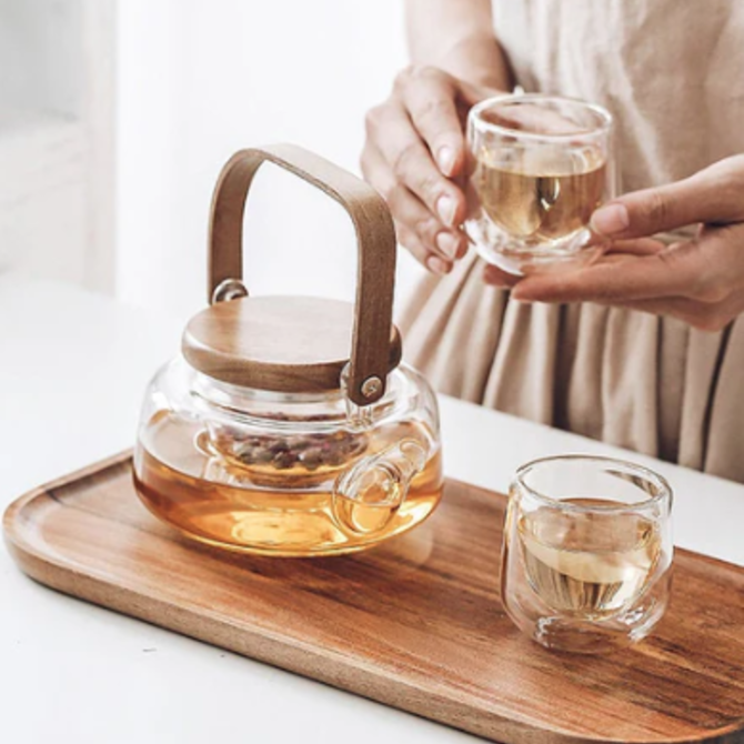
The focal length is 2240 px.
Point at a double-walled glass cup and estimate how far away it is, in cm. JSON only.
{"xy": [587, 553], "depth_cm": 92.1}
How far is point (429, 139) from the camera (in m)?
1.17
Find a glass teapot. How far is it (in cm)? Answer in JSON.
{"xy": [291, 398], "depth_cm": 98.2}
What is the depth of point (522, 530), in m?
0.94
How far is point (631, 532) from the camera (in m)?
0.93
